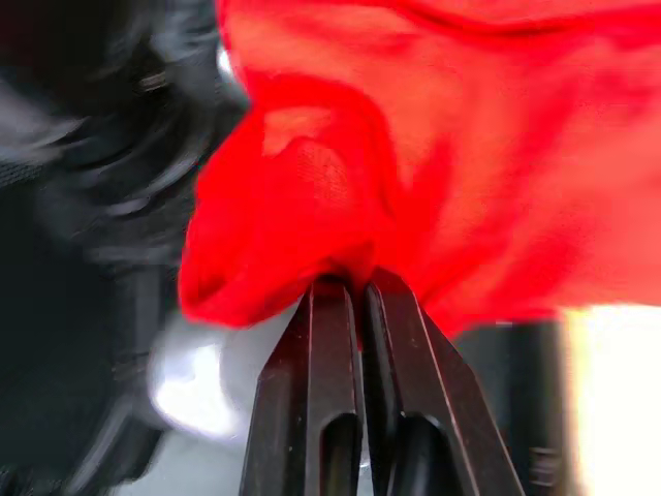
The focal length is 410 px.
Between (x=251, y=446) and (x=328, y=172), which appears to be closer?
(x=251, y=446)

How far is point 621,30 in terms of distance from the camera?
0.449ft

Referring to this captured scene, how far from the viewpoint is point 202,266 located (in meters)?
0.097

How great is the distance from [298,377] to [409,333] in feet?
0.065

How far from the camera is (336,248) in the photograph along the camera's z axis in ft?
0.266

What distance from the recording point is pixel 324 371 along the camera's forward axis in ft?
0.203

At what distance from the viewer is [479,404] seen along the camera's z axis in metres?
0.060

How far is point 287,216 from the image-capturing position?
0.085m

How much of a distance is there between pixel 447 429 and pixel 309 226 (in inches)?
1.77

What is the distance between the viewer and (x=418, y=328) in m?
0.069

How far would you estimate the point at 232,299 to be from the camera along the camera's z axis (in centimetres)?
9.0

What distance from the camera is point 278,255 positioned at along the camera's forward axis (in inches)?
3.33

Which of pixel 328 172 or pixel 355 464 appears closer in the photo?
pixel 355 464

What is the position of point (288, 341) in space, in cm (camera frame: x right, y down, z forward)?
(-0.7, 1.6, 6.8)

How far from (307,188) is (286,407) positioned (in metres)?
0.044

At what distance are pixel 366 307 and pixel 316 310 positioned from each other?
0.40 inches

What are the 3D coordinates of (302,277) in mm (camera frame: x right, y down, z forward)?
(-6, 7, 83)

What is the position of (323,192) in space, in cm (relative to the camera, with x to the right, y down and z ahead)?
(-0.1, -1.1, 8.4)
